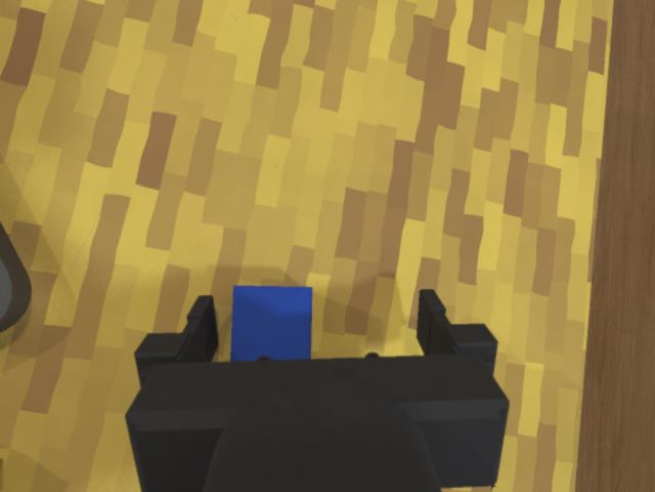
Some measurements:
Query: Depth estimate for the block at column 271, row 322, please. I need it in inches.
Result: about 6.3in
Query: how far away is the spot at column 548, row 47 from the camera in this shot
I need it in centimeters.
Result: about 23.5cm
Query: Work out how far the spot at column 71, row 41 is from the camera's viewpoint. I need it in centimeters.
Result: about 18.7cm
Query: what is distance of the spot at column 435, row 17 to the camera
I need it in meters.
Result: about 0.223m
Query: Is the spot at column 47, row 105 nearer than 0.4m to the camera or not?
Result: yes
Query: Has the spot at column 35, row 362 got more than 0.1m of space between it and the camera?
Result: yes
